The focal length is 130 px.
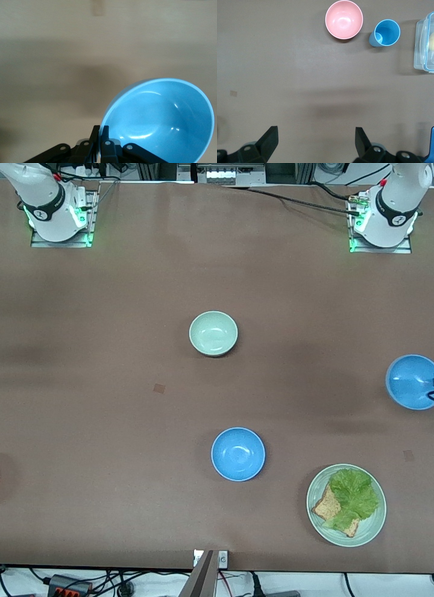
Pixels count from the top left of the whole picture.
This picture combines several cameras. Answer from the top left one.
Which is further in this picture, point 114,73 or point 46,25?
point 114,73

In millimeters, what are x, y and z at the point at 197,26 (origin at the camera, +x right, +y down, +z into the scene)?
(196, -120, 287)

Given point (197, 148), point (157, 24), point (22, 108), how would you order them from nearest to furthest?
point (197, 148)
point (157, 24)
point (22, 108)

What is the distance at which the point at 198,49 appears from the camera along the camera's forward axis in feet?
1.00

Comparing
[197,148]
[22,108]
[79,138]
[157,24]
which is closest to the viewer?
[197,148]

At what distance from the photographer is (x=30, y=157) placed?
36.7 centimetres

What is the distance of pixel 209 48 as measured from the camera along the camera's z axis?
1.010 ft

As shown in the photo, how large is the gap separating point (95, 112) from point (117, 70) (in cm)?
12.2

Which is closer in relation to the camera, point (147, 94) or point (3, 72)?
point (147, 94)

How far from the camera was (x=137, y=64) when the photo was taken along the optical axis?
304mm

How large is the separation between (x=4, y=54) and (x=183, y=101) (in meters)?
0.33

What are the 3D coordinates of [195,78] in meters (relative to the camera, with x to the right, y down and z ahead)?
(0.221, -0.007, 0.332)

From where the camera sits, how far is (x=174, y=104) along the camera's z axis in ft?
0.56

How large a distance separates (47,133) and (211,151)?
1.712ft

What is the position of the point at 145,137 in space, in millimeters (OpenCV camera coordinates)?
(51, 78, 183)

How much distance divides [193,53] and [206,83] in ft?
0.32

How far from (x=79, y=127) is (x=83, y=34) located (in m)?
0.23

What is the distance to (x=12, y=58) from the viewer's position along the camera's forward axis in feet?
0.89

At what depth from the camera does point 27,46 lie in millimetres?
266

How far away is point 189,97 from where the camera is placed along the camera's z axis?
149 millimetres

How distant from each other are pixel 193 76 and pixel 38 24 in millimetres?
370

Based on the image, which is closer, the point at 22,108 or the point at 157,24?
the point at 157,24

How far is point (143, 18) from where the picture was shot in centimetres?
27.0
